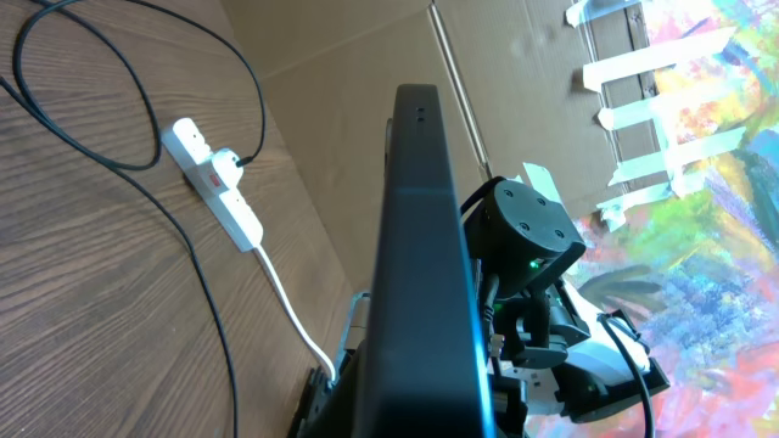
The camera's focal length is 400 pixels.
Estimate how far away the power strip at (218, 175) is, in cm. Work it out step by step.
Physical span ≈ 19.9 cm
Edge pixels: (179, 121), (262, 235)
Span in the image = √((262 - 179)² + (235 - 121)²) = 141 px
Depth = focal length · physical span / span in the image = 400 · 19.9 / 141 = 56.5 cm
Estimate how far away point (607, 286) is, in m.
1.07
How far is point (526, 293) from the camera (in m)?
0.28
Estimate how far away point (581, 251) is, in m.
0.25
